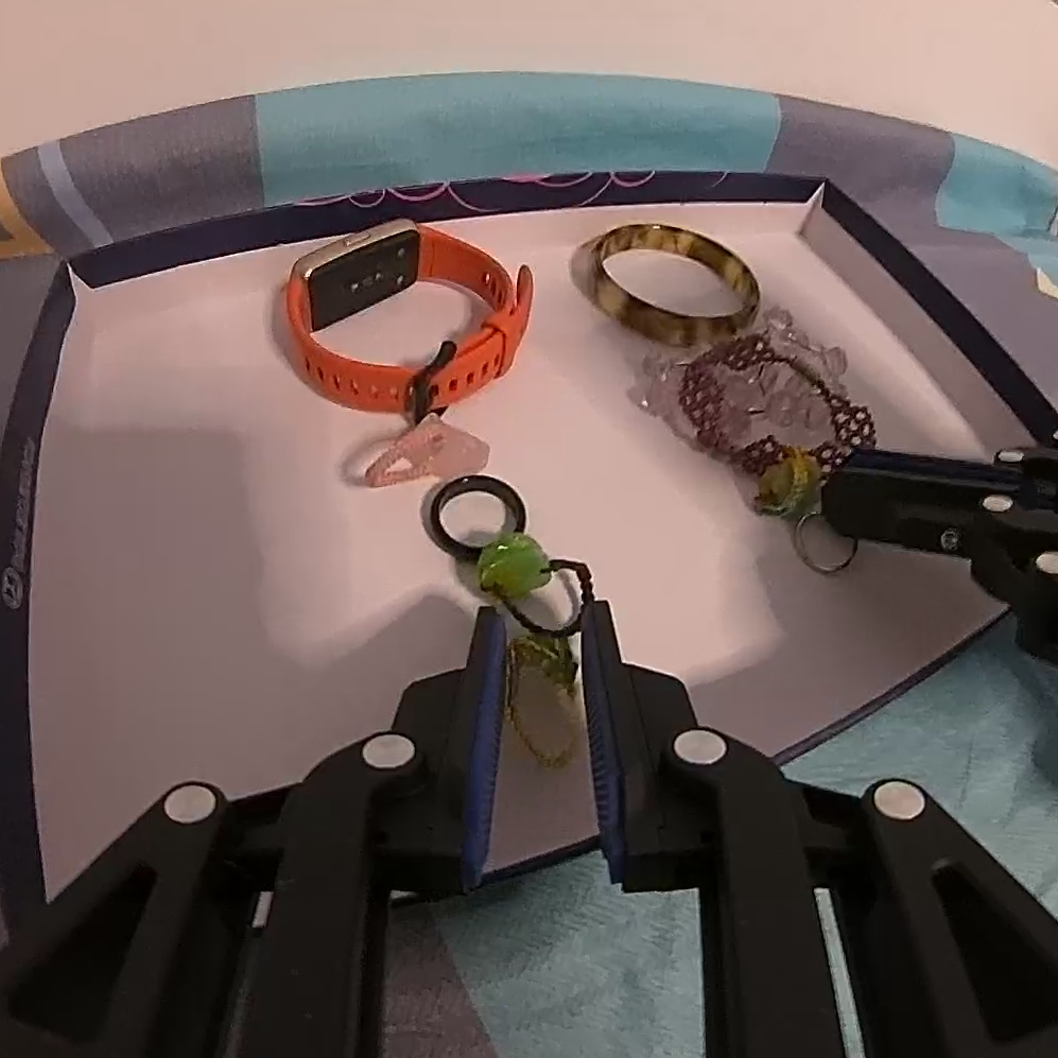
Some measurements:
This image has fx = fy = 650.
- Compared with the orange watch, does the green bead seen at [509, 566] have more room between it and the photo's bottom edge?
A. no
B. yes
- A
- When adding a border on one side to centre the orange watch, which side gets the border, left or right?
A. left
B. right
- A
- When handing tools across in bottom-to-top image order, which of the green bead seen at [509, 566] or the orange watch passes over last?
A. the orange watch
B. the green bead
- A
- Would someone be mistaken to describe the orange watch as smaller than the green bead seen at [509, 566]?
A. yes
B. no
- A
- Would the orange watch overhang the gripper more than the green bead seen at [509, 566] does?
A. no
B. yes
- B
